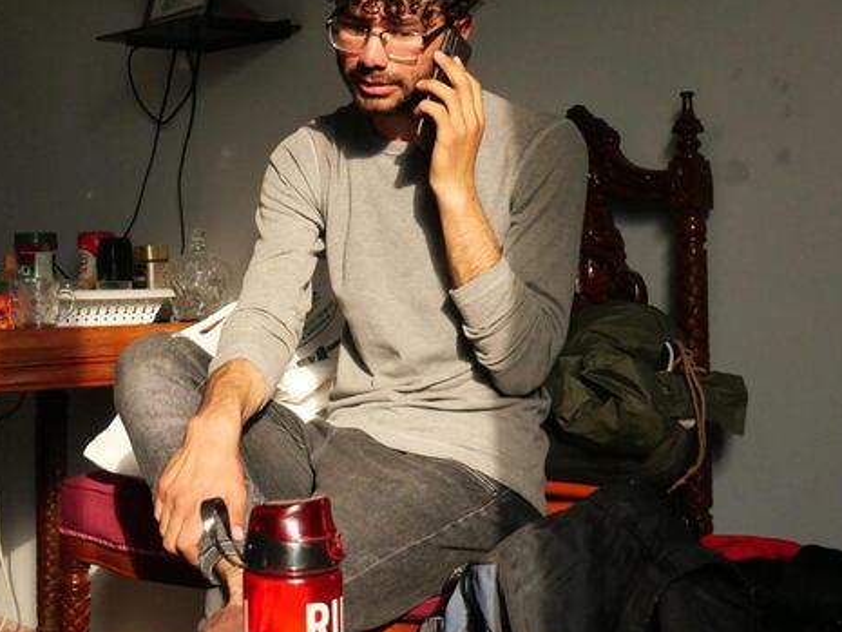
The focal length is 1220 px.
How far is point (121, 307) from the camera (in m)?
2.068
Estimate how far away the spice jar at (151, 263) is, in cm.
230.9
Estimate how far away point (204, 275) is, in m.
2.283
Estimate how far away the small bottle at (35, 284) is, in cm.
209.4
